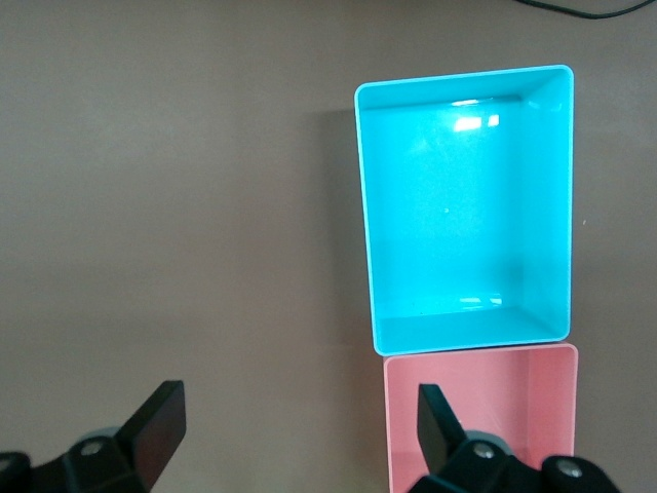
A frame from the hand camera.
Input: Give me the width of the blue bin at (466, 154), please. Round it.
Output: 10 inches
